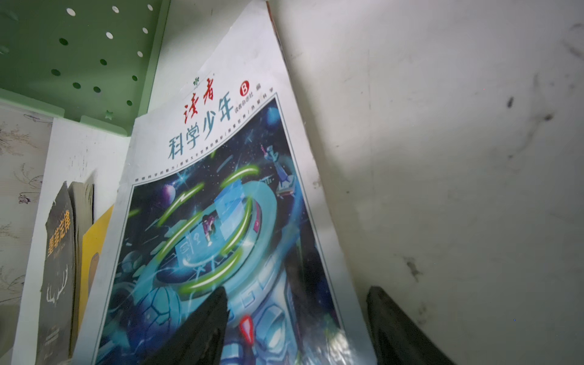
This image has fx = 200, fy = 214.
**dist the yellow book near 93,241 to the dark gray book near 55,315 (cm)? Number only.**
12.7

